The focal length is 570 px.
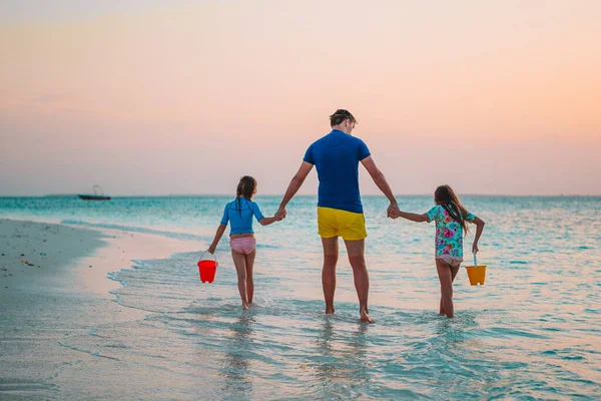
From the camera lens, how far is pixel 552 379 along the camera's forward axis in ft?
14.2

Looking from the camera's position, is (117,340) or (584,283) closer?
(117,340)

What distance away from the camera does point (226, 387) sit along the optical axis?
3889mm

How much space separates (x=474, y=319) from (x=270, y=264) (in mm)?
6916

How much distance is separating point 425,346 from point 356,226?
1.62 metres

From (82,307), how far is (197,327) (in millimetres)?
1573

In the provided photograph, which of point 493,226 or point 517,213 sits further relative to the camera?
point 517,213

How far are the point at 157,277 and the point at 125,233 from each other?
13.7 meters

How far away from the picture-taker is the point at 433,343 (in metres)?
5.40

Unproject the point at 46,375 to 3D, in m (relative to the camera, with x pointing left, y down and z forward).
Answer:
(1.75, 1.20, 3.95)

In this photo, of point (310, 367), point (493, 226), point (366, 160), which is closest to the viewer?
point (310, 367)

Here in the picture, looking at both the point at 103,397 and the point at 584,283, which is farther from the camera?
the point at 584,283

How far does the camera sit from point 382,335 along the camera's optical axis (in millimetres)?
5801

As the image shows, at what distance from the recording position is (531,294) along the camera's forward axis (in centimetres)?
868

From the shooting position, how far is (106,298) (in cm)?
727

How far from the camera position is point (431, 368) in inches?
179

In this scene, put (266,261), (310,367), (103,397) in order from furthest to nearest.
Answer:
(266,261) → (310,367) → (103,397)

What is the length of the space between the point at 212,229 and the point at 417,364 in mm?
26433

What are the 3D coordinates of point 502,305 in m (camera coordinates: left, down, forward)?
(-2.73, 1.42, 7.77)

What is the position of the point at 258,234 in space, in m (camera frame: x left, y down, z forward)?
(1.85, 1.49, 25.55)

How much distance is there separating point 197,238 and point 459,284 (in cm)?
1475

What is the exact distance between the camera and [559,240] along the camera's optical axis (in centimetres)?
2109

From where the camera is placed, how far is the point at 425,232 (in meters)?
26.9
